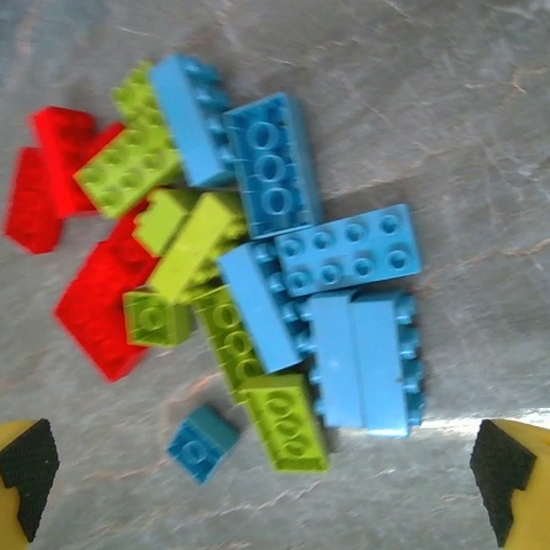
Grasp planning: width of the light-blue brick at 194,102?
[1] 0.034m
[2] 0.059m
[1] 0.034m
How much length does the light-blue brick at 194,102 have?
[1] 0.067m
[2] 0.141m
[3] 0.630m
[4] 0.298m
[1] 0.067m
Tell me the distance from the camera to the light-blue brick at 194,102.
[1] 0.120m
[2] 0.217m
[2] 0.217m
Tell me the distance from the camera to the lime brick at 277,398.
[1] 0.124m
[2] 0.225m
[2] 0.225m
